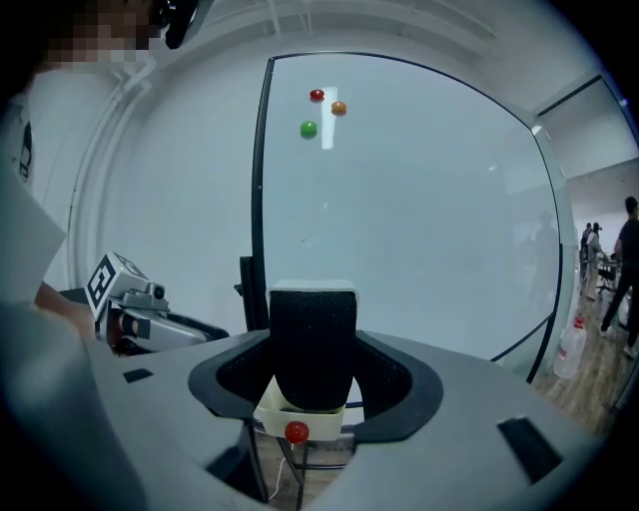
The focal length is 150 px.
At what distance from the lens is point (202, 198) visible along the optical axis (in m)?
0.245

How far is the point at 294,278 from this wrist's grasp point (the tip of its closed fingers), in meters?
0.128

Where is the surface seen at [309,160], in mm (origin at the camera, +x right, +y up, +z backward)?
(-15, 158, -224)

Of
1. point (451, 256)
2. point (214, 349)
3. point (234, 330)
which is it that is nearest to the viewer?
point (214, 349)

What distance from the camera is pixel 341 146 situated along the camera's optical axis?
0.722 ft

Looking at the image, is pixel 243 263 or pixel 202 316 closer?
pixel 243 263

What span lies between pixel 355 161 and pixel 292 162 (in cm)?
10.6

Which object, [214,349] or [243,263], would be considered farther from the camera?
[243,263]

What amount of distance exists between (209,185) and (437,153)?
1.471 ft

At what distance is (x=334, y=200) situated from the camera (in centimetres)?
22.3

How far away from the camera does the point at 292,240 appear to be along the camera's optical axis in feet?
0.751

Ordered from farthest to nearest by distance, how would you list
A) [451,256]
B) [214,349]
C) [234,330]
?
1. [234,330]
2. [451,256]
3. [214,349]

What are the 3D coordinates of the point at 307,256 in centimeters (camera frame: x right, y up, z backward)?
(-1.7, -0.2, -22.8)

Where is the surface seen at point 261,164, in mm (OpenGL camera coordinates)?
(-99, 159, -228)

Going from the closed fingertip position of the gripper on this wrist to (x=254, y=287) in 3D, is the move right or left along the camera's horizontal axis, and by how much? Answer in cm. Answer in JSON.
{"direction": "left", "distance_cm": 9.7}

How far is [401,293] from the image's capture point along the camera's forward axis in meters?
0.221

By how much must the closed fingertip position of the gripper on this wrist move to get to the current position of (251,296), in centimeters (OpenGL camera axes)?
(-10.1, -1.3, -12.0)

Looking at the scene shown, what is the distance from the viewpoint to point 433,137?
0.208 metres

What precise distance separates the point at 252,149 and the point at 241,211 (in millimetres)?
122

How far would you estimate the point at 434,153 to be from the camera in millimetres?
210

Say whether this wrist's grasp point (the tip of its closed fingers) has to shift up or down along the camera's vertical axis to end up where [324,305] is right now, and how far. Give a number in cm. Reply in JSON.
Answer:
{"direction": "up", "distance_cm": 2.3}

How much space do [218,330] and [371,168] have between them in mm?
317

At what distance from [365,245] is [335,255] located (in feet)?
0.160

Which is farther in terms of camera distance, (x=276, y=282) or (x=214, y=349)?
(x=276, y=282)

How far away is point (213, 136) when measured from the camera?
23.9 cm

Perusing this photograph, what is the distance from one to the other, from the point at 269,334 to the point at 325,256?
149 mm

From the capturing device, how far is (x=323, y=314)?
0.085 meters
